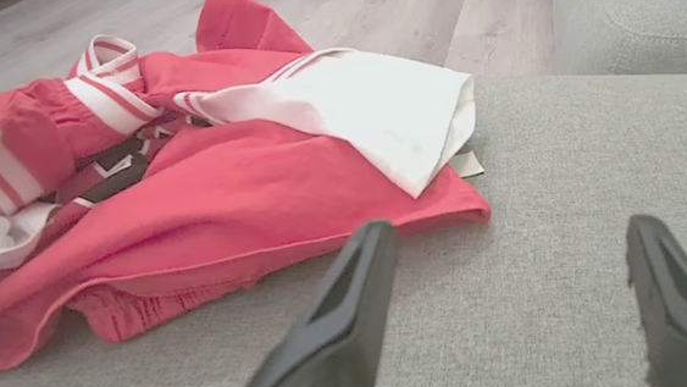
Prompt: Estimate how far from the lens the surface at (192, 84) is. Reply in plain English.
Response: 33.4 cm, roughly.

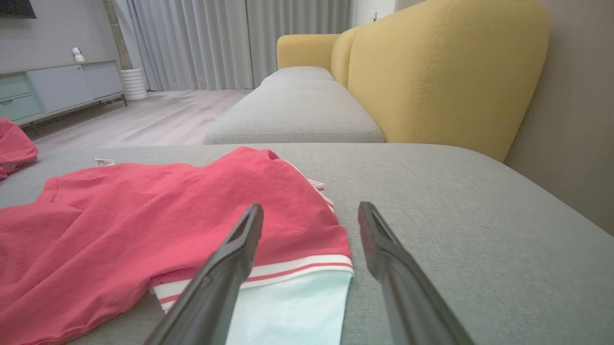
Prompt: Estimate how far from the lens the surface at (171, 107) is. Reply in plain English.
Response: 262.9 cm, roughly.

